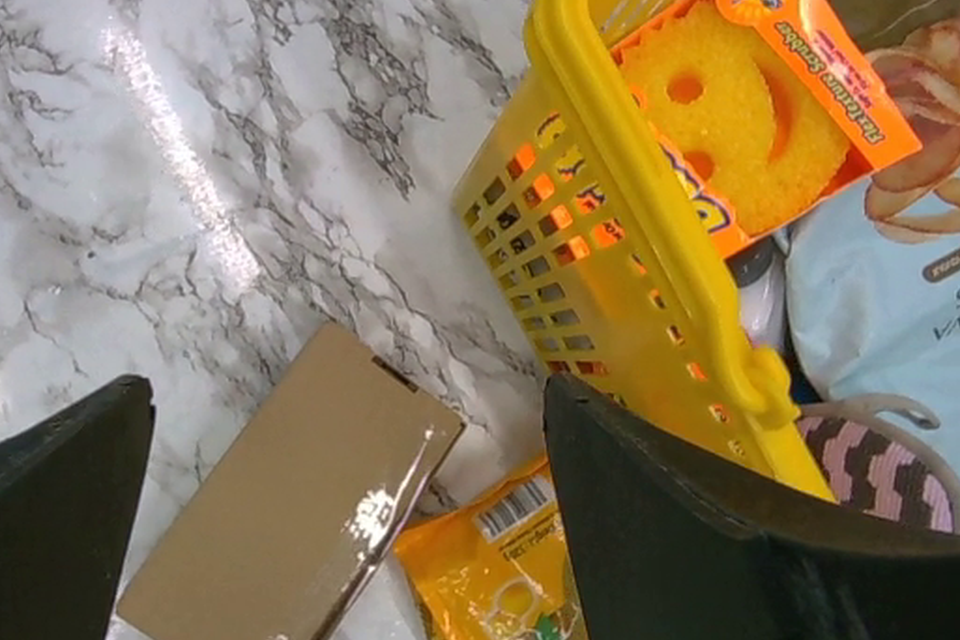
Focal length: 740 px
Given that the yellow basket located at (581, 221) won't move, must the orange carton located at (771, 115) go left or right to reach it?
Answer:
left
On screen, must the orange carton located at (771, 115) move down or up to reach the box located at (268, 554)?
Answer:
down
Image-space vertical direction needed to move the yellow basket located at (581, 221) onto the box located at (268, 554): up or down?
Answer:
down
